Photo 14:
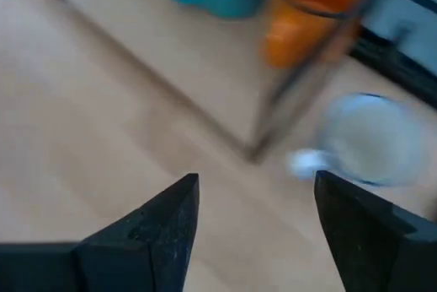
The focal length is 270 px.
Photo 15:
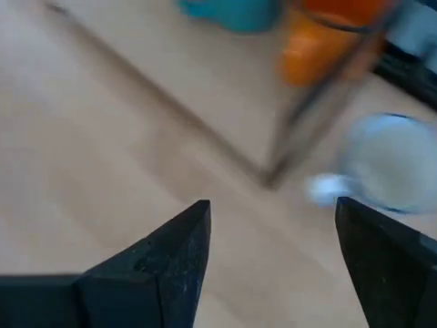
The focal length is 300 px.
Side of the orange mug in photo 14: right.
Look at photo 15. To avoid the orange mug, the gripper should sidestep left.
